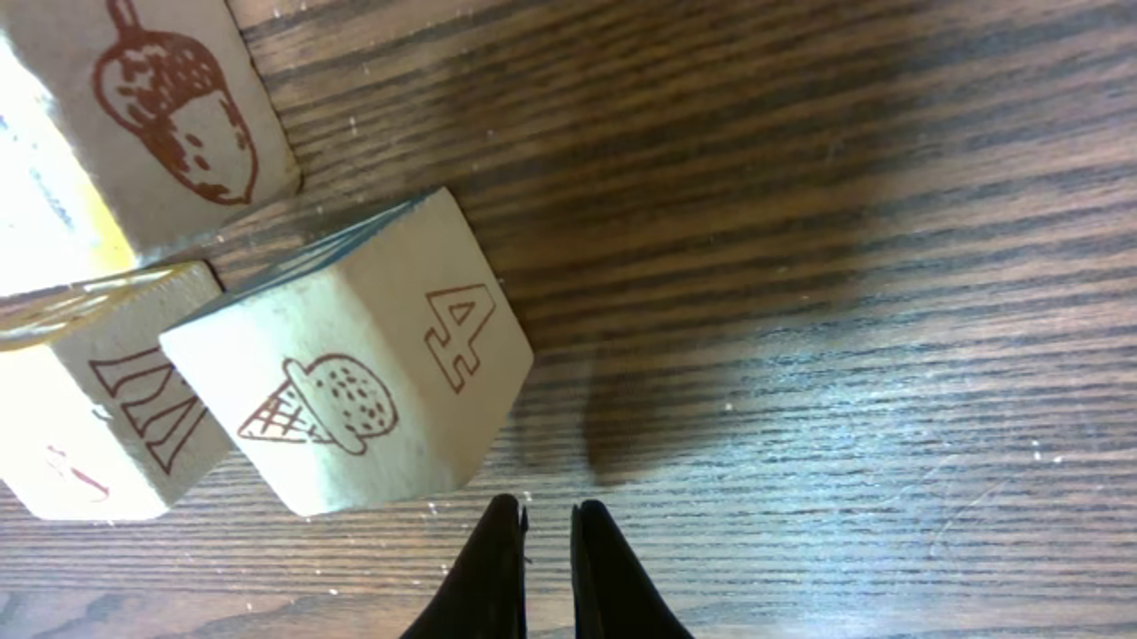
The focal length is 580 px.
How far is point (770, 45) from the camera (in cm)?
6.5
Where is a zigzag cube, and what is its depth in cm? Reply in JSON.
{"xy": [107, 426], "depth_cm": 8.1}
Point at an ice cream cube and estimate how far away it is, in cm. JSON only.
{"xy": [347, 382], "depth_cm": 6.2}
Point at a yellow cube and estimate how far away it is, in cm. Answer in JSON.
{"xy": [36, 222], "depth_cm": 6.3}
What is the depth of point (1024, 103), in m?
0.06
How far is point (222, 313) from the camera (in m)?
0.06
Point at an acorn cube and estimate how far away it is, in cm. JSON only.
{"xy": [169, 98], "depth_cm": 6.7}
